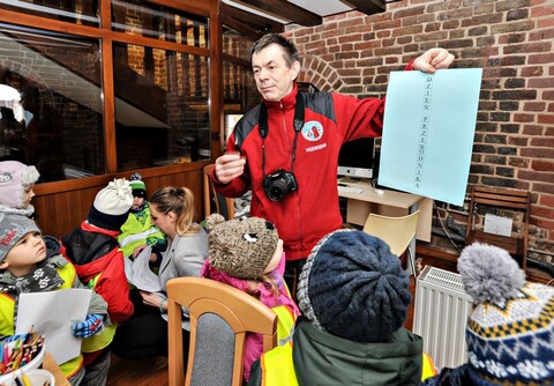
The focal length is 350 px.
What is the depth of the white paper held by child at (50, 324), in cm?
107.7
